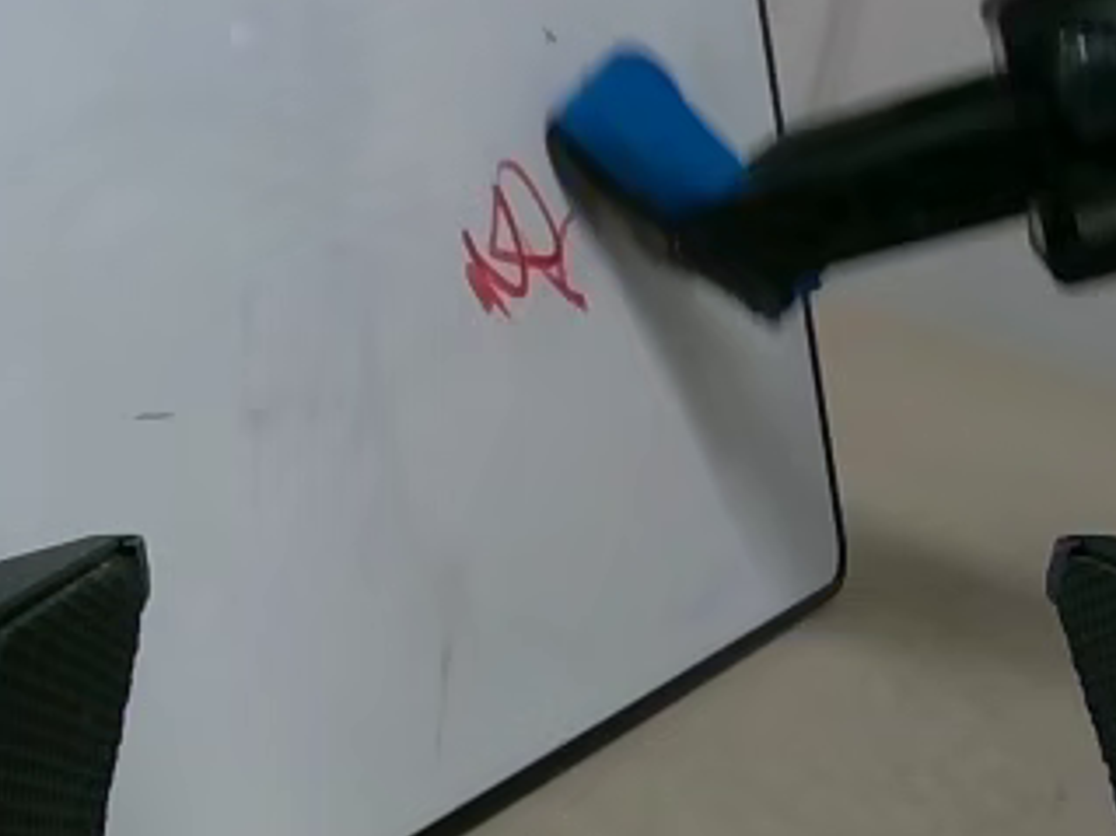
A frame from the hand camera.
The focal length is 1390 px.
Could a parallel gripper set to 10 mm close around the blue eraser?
nope
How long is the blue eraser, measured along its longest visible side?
36 mm
